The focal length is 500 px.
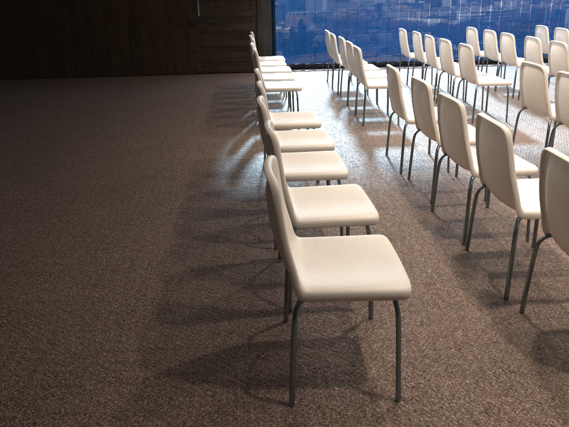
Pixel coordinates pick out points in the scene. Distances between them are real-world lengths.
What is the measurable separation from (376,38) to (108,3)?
5.10 metres

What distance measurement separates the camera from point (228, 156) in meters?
4.78

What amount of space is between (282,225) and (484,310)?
4.36 ft

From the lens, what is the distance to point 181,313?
2.58 metres

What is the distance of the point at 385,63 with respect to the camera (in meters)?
9.67

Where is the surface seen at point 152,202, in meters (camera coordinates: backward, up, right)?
(-3.83, 0.09, -1.01)

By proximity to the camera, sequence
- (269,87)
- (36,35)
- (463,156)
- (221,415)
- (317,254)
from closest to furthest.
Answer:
(221,415) < (317,254) < (463,156) < (269,87) < (36,35)

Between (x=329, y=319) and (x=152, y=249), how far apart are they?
1260 mm

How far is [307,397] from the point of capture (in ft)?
6.85

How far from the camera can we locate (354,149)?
4.93m

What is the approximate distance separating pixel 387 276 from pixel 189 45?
8.11 m

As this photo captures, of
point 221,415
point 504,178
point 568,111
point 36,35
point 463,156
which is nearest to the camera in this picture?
point 221,415

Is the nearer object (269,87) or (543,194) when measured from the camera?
(543,194)

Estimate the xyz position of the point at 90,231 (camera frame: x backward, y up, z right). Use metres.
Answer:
(-3.41, -0.11, -1.30)

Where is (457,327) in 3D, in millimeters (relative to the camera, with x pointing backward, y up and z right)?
(-2449, -528, 812)

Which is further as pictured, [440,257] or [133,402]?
[440,257]

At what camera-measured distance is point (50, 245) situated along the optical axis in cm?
323

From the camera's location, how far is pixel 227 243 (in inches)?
127

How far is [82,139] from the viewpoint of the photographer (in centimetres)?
541

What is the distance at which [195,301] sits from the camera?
267 cm

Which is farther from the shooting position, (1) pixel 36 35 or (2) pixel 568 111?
(1) pixel 36 35

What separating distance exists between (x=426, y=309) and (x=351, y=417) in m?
0.79

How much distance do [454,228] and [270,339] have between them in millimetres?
1600
